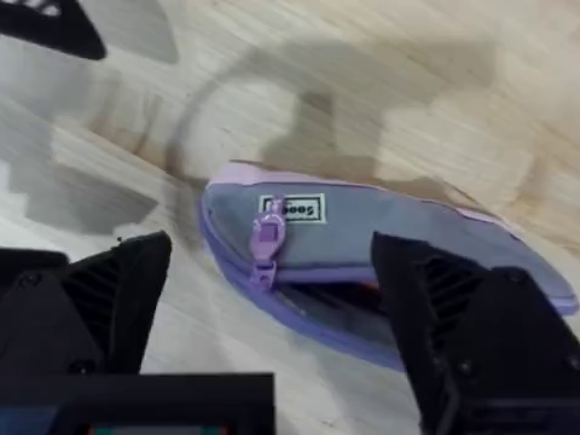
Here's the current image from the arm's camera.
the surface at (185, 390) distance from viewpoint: 91 mm
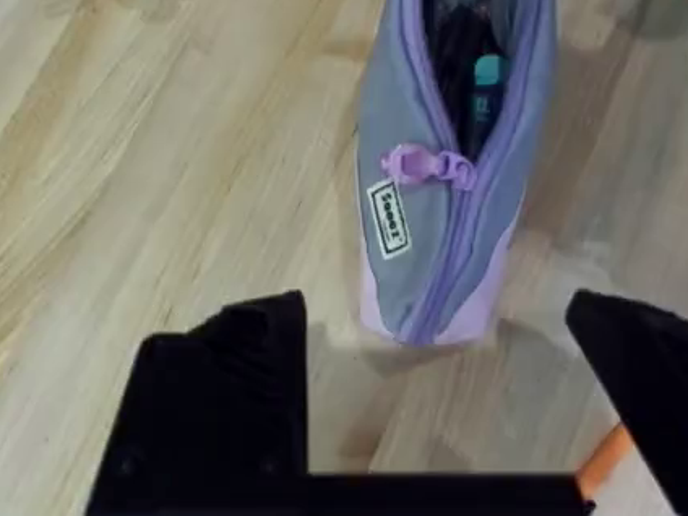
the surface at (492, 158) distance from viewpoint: 267 mm
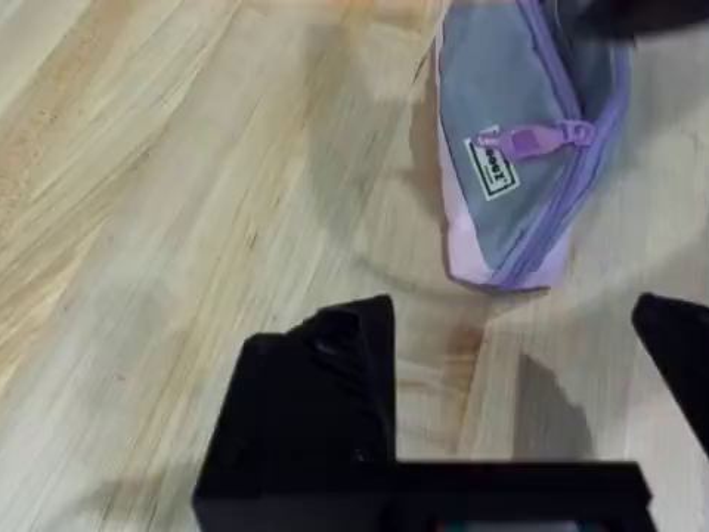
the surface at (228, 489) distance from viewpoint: 101 mm
